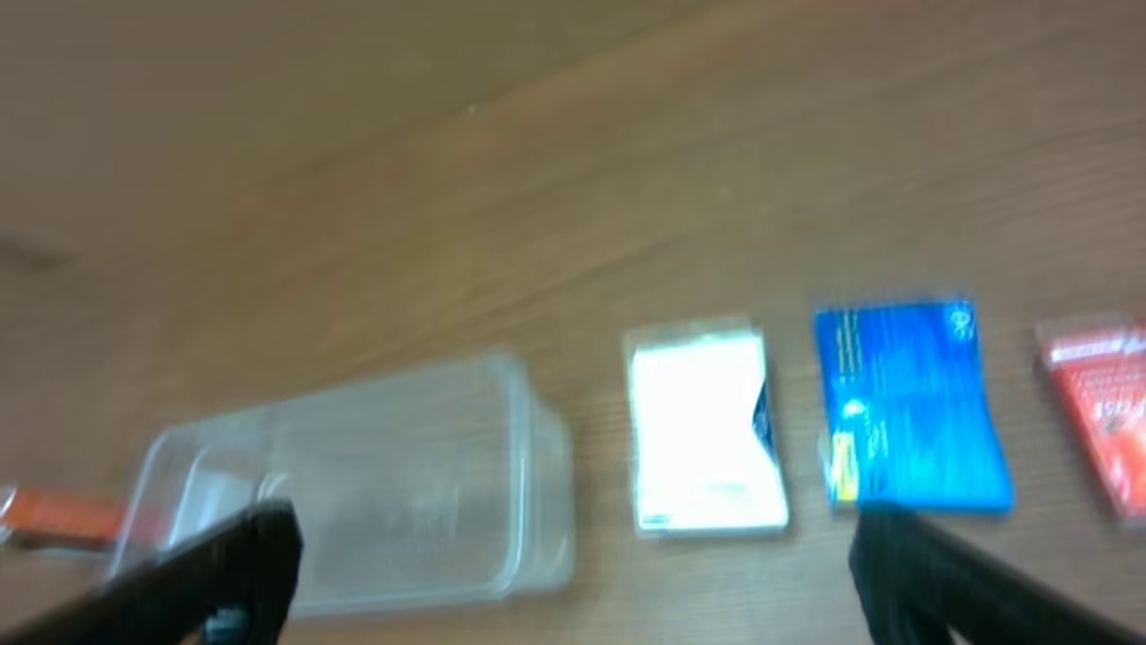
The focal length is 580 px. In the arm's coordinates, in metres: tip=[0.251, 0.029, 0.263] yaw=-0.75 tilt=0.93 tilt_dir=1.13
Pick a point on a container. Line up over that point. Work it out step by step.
Container: pixel (416, 459)
Going straight down, the gripper lands at: (749, 577)
Offset right in the picture ~ -0.243 m
Offset up in the picture ~ 0.084 m
Picture right, in the arm's axes = (cos(yaw), sin(yaw)) = (cos(-0.75), sin(-0.75)) = (0.732, -0.682)
Picture up, in the arm's axes = (-sin(yaw), cos(yaw)) = (0.682, 0.732)
Move = offset right * picture right + offset up * picture up = -0.243 * (0.732, -0.682) + 0.084 * (0.682, 0.732) = (-0.121, 0.227) m
New position = tip + move = (0.251, 0.029) + (-0.121, 0.227) = (0.130, 0.256) m
Distance to move = sqrt((-0.121)**2 + 0.227**2) = 0.257 m
Already lined up (within 0.02 m)? 0.257 >= 0.02, so no
